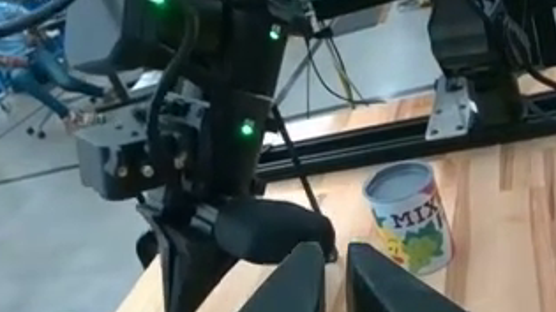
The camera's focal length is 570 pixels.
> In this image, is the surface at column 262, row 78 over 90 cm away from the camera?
Nope
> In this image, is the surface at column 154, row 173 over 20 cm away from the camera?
Yep
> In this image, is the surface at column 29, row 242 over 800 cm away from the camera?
Nope
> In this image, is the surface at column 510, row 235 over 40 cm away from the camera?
Yep
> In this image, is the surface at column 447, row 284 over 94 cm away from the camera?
Nope
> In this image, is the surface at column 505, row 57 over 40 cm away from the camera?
Yep
